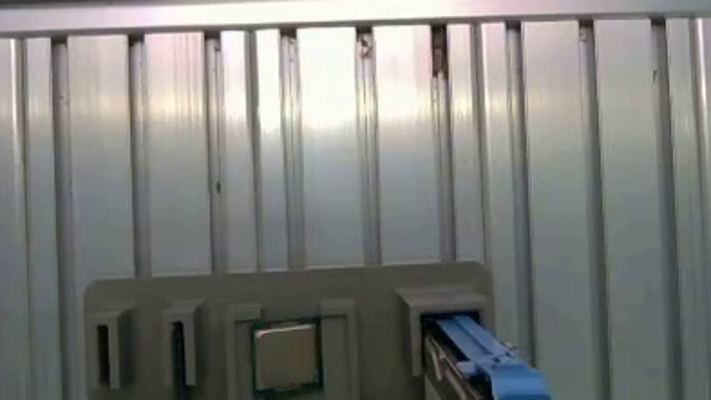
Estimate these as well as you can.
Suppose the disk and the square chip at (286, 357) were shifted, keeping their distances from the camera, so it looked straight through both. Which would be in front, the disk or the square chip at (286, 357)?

the disk

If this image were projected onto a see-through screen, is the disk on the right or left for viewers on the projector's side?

right

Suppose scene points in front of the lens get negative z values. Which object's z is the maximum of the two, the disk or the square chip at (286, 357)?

the disk

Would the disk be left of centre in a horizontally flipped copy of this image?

yes

